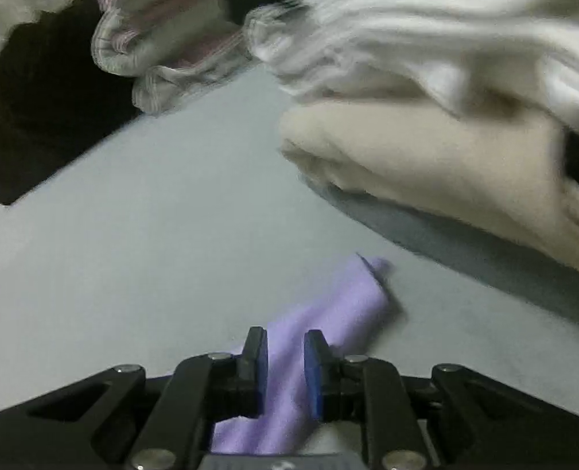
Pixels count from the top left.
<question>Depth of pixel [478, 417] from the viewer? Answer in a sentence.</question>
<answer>The distance from the camera to pixel [478, 417] is 0.069 metres.</answer>
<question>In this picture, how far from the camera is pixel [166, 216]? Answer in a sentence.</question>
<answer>In this image, the depth of pixel [166, 216] is roughly 0.371 metres.</answer>
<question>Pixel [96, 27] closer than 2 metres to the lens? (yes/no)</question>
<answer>yes</answer>
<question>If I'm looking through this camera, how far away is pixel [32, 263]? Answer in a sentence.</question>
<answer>Seen from the camera, pixel [32, 263] lies at a depth of 0.484 metres.</answer>
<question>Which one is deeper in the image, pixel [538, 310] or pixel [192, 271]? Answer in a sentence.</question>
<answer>Of pixel [192, 271] and pixel [538, 310], the one farther from the camera is pixel [192, 271].</answer>
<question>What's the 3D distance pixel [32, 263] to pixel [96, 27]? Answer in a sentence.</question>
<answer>As the crow flies, pixel [32, 263] to pixel [96, 27] is 0.561 metres.</answer>
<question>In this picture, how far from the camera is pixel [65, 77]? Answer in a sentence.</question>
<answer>Looking through the camera, pixel [65, 77] is about 0.792 metres away.</answer>
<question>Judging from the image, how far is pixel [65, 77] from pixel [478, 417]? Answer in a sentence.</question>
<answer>Pixel [478, 417] lies at a distance from pixel [65, 77] of about 0.969 metres.</answer>
